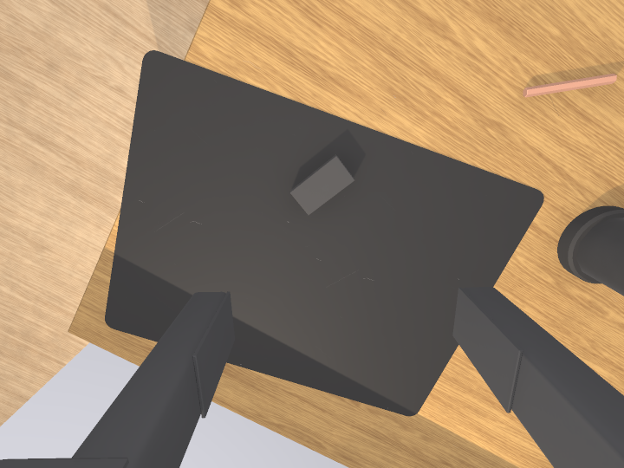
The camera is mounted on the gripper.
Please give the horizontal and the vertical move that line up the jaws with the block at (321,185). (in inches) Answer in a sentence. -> Shift 0.0 inches left and 0.4 inches up.
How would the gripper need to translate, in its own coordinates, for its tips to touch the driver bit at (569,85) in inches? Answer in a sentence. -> That's 9.6 inches right, 4.3 inches up and 9.8 inches forward.
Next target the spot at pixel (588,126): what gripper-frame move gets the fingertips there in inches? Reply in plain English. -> 11.0 inches right, 2.8 inches up and 10.1 inches forward in the gripper frame.
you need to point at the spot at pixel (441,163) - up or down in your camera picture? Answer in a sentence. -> I'd say up.
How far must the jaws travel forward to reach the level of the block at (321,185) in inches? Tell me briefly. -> Around 9.9 inches forward.
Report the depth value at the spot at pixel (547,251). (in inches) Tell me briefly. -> Looks like 15.2 inches.
